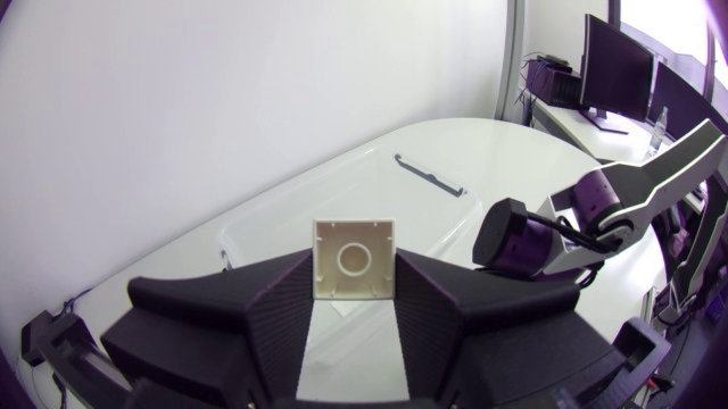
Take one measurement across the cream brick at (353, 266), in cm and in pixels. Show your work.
Physical size ≈ 3.2 cm
Opposite edges: (353, 220), (353, 300)
Size in the image = 300 − 220 = 80 px
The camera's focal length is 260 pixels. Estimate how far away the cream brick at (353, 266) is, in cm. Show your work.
Distance = focal length × physical size ÷ size in the image = 260 × 3.2 ÷ 80 = 10.4 cm
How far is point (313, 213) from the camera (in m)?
0.353
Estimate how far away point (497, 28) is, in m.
1.005
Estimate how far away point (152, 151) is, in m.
0.400
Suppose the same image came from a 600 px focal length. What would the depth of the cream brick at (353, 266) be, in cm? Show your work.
Distance = focal length × physical size ÷ size in the image = 600 × 3.2 ÷ 80 = 24.0 cm
